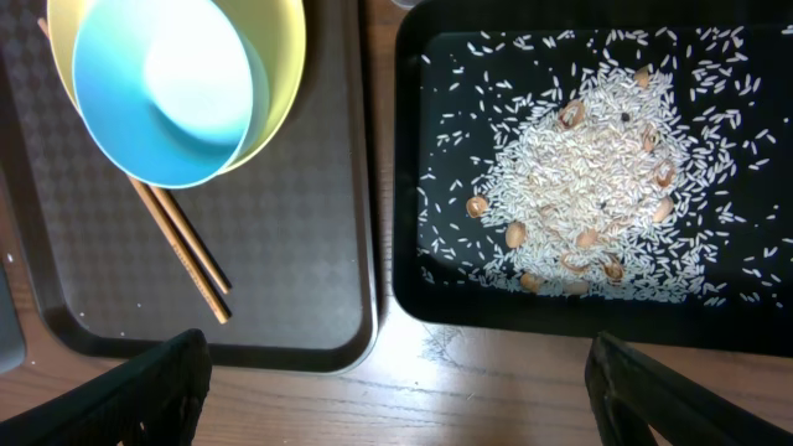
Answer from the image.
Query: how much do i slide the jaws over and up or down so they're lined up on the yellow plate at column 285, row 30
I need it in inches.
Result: Left: 2.7in / up: 3.0in
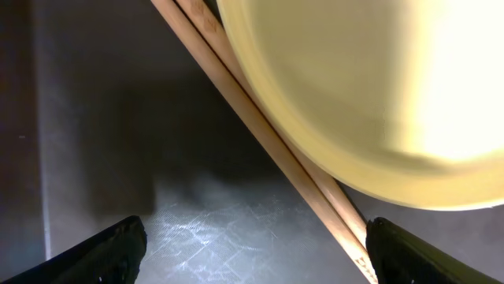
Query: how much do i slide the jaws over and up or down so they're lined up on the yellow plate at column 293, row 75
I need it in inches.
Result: Right: 0.7in / up: 2.0in
